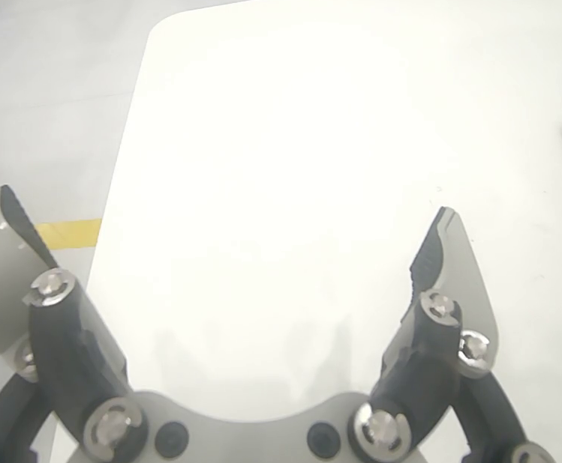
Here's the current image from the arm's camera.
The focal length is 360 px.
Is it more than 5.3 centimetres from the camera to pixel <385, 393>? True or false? true
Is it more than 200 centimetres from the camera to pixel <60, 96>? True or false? false
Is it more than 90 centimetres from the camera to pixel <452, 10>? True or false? false
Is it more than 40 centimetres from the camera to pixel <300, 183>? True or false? false
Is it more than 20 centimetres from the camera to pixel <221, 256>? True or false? true
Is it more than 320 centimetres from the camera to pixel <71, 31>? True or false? false
